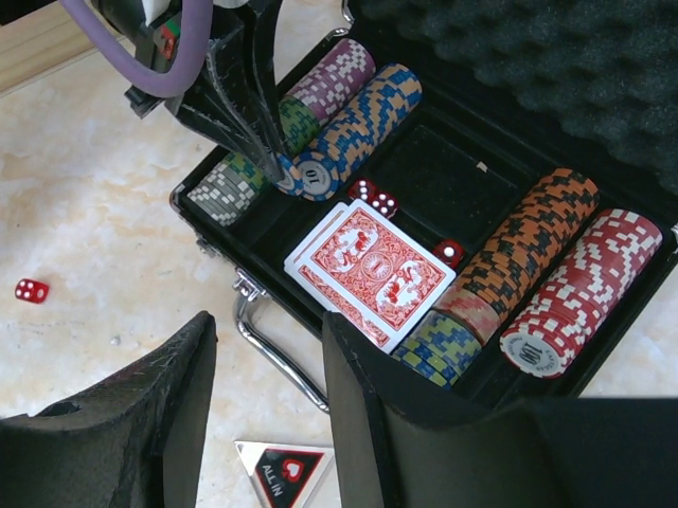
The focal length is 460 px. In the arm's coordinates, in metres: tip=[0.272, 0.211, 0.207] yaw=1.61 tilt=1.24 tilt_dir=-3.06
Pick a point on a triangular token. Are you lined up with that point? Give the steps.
Triangular token: at (284, 466)
Going straight down, the gripper lands at: (312, 381)
Offset right in the image ≈ -0.020 m
Offset up in the image ≈ -0.055 m
Image right, in the arm's axes = (cos(yaw), sin(yaw)) = (cos(1.61), sin(1.61)) = (-0.039, 0.999)
Image up, in the arm's axes = (-sin(yaw), cos(yaw)) = (-0.999, -0.039)
Move = offset right × image right + offset up × image up = -0.020 × (-0.039, 0.999) + (-0.055) × (-0.999, -0.039) = (0.056, -0.018) m
Goal = tip + move = (0.272, 0.211) + (0.056, -0.018) = (0.328, 0.193) m
Length of the move = √(0.056² + (-0.018)²) = 0.059 m
Lined up (within 0.02 m)? 0.059 ≥ 0.02, so no
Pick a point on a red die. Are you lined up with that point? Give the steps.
Red die: at (31, 291)
Going straight down, the gripper lands at: (312, 381)
Offset right in the image ≈ -0.223 m
Offset up in the image ≈ 0.072 m
Image right, in the arm's axes = (cos(yaw), sin(yaw)) = (cos(1.61), sin(1.61)) = (-0.039, 0.999)
Image up, in the arm's axes = (-sin(yaw), cos(yaw)) = (-0.999, -0.039)
Move = offset right × image right + offset up × image up = -0.223 × (-0.039, 0.999) + 0.072 × (-0.999, -0.039) = (-0.063, -0.226) m
Goal = tip + move = (0.272, 0.211) + (-0.063, -0.226) = (0.209, -0.015) m
Length of the move = √((-0.063)² + (-0.226)²) = 0.235 m
Lined up (within 0.02 m)? 0.235 ≥ 0.02, so no
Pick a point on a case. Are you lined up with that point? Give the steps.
Case: at (518, 44)
Going straight down, the gripper lands at: (312, 381)
Offset right in the image ≈ 0.147 m
Offset up in the image ≈ 0.203 m
Image right, in the arm's axes = (cos(yaw), sin(yaw)) = (cos(1.61), sin(1.61)) = (-0.039, 0.999)
Image up, in the arm's axes = (-sin(yaw), cos(yaw)) = (-0.999, -0.039)
Move = offset right × image right + offset up × image up = 0.147 × (-0.039, 0.999) + 0.203 × (-0.999, -0.039) = (-0.209, 0.139) m
Goal = tip + move = (0.272, 0.211) + (-0.209, 0.139) = (0.063, 0.350) m
Length of the move = √((-0.209)² + 0.139²) = 0.251 m
Lined up (within 0.02 m)? 0.251 ≥ 0.02, so no
